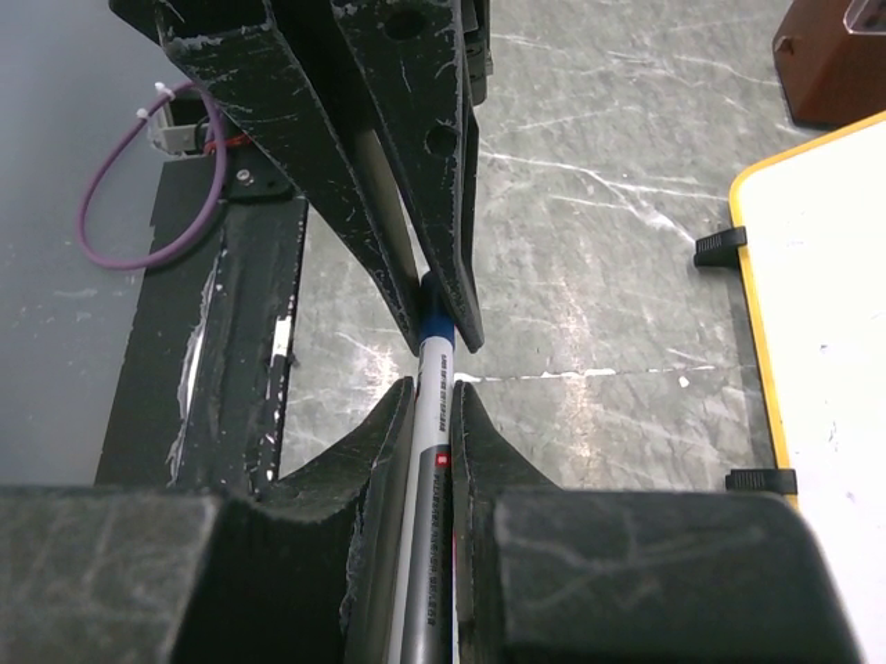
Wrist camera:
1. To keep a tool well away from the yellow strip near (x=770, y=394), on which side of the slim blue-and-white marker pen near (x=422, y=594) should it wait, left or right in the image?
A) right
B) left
B
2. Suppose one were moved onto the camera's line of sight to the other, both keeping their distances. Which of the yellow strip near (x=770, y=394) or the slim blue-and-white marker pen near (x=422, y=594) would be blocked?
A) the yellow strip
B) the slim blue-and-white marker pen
A
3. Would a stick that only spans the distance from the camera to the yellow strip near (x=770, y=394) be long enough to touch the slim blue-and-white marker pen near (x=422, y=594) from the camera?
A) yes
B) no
A
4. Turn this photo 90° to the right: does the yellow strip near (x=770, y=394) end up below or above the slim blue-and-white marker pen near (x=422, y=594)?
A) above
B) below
B
